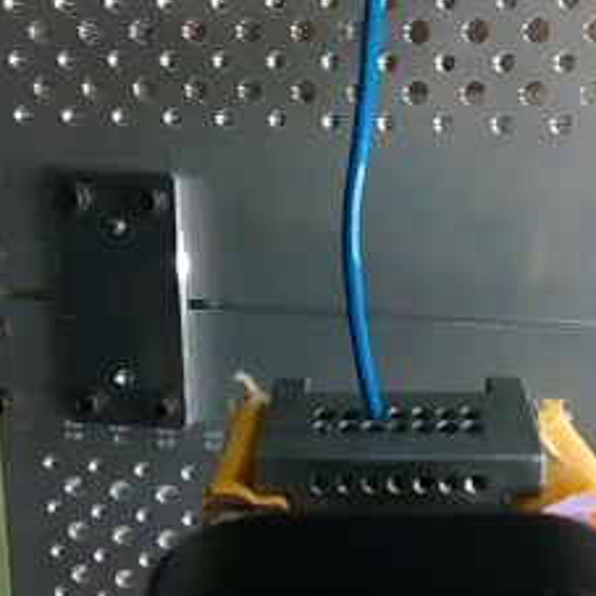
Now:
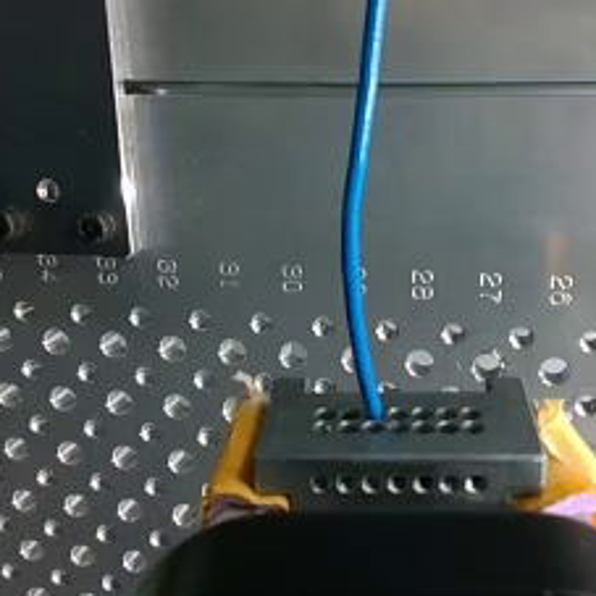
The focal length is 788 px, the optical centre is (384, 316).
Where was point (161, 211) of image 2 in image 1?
[211, 393]
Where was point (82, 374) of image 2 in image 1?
[140, 516]
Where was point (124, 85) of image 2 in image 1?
[189, 302]
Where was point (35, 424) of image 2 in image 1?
[98, 554]
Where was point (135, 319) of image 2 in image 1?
[185, 474]
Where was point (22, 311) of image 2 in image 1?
[95, 465]
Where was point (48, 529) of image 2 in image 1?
out of view
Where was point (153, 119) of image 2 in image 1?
[211, 328]
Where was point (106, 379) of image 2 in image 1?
[159, 520]
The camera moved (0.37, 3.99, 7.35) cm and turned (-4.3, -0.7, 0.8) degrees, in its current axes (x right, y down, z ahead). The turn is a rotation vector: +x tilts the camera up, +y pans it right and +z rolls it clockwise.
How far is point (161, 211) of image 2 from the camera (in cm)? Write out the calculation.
In image 1: (211, 393)
Lens distortion: small
With the camera's turn undone = (211, 393) rotated by (4.3, 0.7, -0.8) degrees = (223, 336)
Shift in y = 336 − 211 = 125 px
Pixels from centre = 336 − 316 = 20 px
Depth = (focal length × move down − pixels from centre × move ahead) / shift = (788 × 3.99 − 20 × 7.35) / 125 = (3144.12 − 147) / 125 = 2997.12 / 125 = 24.0 cm
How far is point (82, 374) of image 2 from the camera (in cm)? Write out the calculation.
In image 1: (140, 516)
Lens distortion: small
With the camera's turn undone = (140, 516) rotated by (4.3, 0.7, -0.8) degrees = (157, 457)
Shift in y = 457 − 374 = 83 px
Pixels from centre = 457 − 316 = 141 px
Depth = (focal length × move down − pixels from centre × move ahead) / shift = (788 × 3.99 − 141 × 7.35) / 83 = (3144.12 − 1036.35) / 83 = 2107.77 / 83 = 25.4 cm
